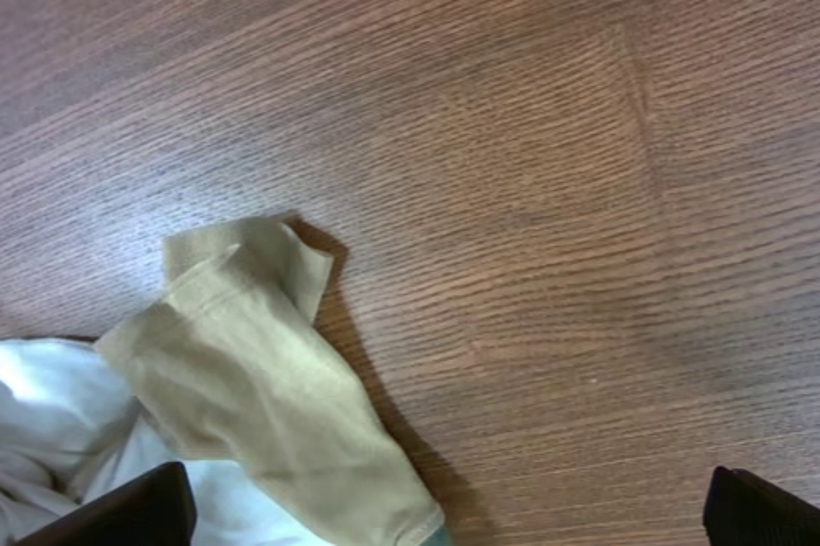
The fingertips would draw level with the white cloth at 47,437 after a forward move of 12 centimetres.
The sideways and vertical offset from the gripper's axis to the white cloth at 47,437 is 19 centimetres left and 9 centimetres down.
